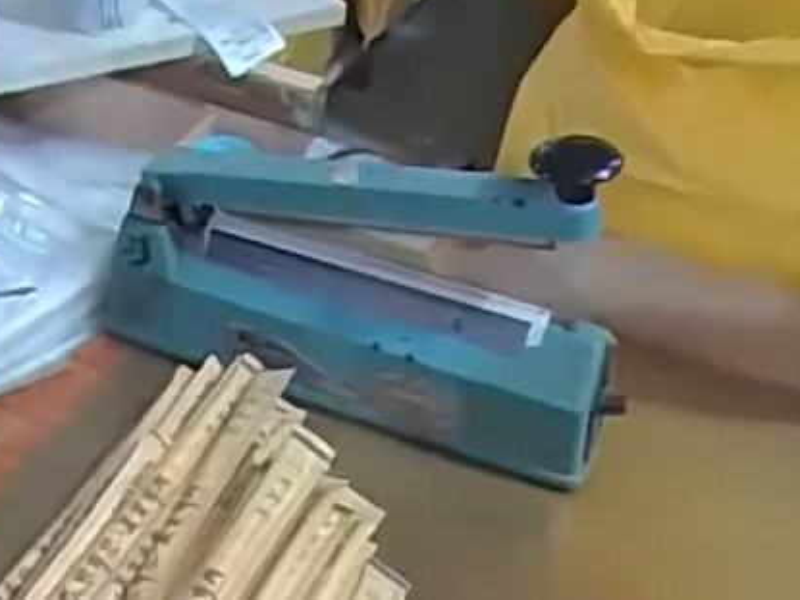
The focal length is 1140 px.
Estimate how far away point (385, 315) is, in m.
0.620
